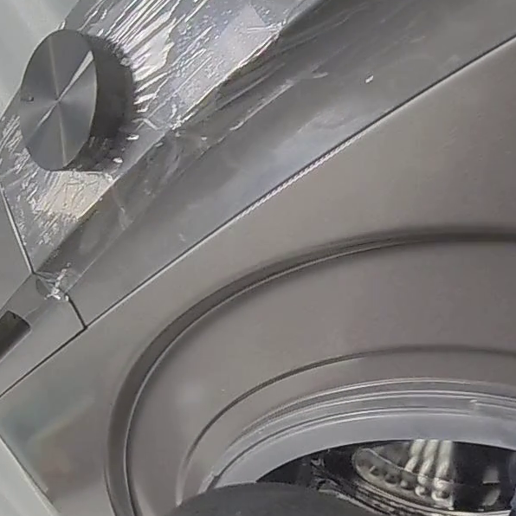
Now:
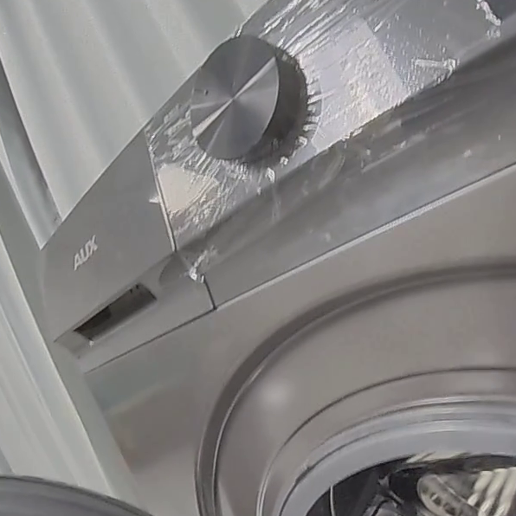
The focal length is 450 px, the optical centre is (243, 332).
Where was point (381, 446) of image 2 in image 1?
[285, 445]
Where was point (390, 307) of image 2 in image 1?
[261, 302]
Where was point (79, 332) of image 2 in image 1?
out of view
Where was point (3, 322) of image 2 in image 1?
out of view
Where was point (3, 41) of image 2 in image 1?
out of view
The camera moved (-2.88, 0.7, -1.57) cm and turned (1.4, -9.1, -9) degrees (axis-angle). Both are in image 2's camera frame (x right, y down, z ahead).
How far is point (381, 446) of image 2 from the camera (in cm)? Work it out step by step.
Match in image 1: (285, 445)
Lens distortion: too large to triangulate
Depth ~ 22.7 cm
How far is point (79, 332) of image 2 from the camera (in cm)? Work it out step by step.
Match in image 1: out of view, so can't triangulate
Depth ~ 37.4 cm
